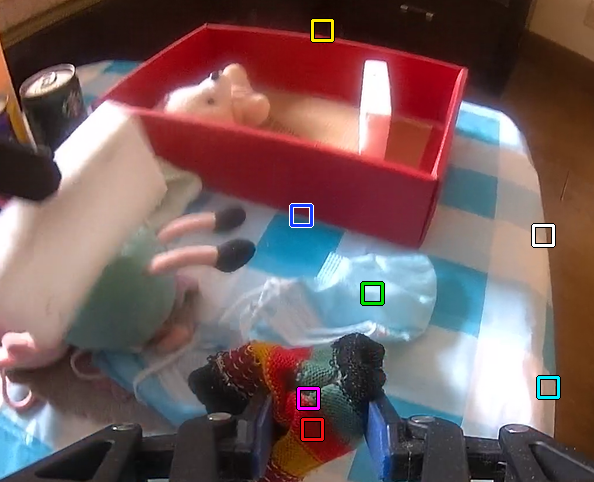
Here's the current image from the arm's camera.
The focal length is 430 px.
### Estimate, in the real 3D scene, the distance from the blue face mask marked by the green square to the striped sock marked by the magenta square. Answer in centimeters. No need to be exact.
13

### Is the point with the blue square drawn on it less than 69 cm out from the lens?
yes

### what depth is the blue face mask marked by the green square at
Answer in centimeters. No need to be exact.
25

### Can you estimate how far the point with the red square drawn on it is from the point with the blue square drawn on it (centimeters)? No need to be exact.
22

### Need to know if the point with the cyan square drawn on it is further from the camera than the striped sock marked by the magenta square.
yes

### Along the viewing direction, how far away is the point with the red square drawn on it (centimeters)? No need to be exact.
12

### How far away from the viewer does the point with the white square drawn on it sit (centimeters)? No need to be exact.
32

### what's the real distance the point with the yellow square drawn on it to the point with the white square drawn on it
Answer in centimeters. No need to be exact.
107

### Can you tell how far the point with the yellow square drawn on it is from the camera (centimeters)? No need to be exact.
118

